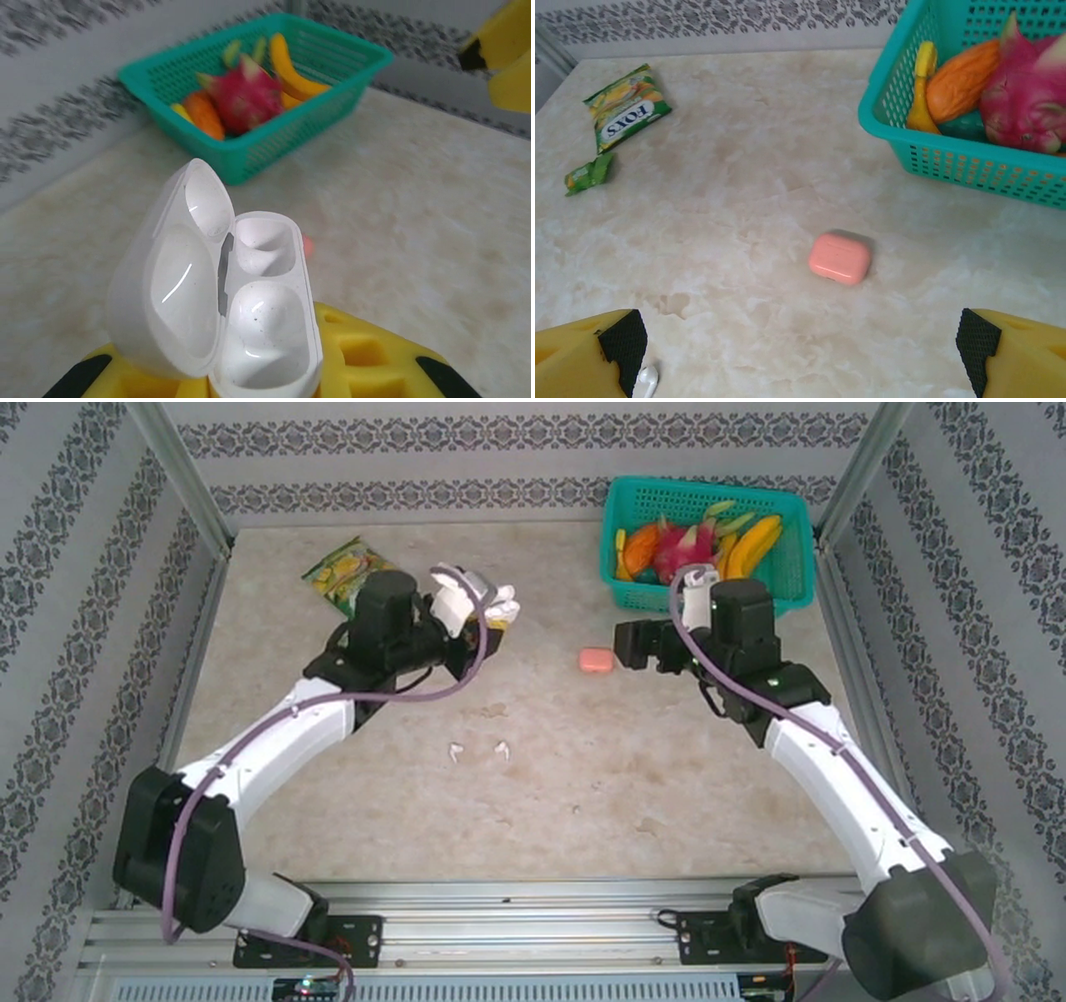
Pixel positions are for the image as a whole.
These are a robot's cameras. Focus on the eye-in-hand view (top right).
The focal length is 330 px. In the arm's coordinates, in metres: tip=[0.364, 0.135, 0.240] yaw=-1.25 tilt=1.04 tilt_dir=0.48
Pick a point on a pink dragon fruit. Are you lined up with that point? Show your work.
Pink dragon fruit: pixel (1033, 90)
Where the gripper would land if it went straight down: (872, 381)
Gap right in the image: about 0.168 m
Gap up in the image: about 0.204 m
Image right, in the arm's axes = (cos(yaw), sin(yaw)) = (cos(-1.25), sin(-1.25)) = (0.315, -0.949)
Image up, in the arm's axes = (-sin(yaw), cos(yaw)) = (0.949, 0.315)
Move = gap right * image right + gap up * image up = 0.168 * (0.315, -0.949) + 0.204 * (0.949, 0.315) = (0.247, -0.095) m
Target = tip + move = (0.364, 0.135) + (0.247, -0.095) = (0.611, 0.040) m
Length of the move = sqrt(0.247^2 + (-0.095)^2) = 0.265 m
Lined up (within 0.02 m)? 0.265 >= 0.02, so no
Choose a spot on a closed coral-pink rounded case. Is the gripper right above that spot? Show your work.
Closed coral-pink rounded case: pixel (840, 257)
Where the gripper would land if it went straight down: (872, 381)
Gap right in the image: about -0.015 m
Gap up in the image: about 0.106 m
Image right, in the arm's axes = (cos(yaw), sin(yaw)) = (cos(-1.25), sin(-1.25)) = (0.315, -0.949)
Image up, in the arm's axes = (-sin(yaw), cos(yaw)) = (0.949, 0.315)
Move = gap right * image right + gap up * image up = -0.015 * (0.315, -0.949) + 0.106 * (0.949, 0.315) = (0.096, 0.048) m
Target = tip + move = (0.364, 0.135) + (0.096, 0.048) = (0.460, 0.183) m
Length of the move = sqrt(0.096^2 + 0.048^2) = 0.107 m
Lined up (within 0.02 m)? 0.107 >= 0.02, so no
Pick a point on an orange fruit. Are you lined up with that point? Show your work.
Orange fruit: pixel (962, 80)
Where the gripper would land if it went straight down: (872, 381)
Gap right in the image: about 0.133 m
Gap up in the image: about 0.270 m
Image right, in the arm's axes = (cos(yaw), sin(yaw)) = (cos(-1.25), sin(-1.25)) = (0.315, -0.949)
Image up, in the arm's axes = (-sin(yaw), cos(yaw)) = (0.949, 0.315)
Move = gap right * image right + gap up * image up = 0.133 * (0.315, -0.949) + 0.270 * (0.949, 0.315) = (0.298, -0.041) m
Target = tip + move = (0.364, 0.135) + (0.298, -0.041) = (0.662, 0.094) m
Length of the move = sqrt(0.298^2 + (-0.041)^2) = 0.301 m
Lined up (within 0.02 m)? 0.301 >= 0.02, so no
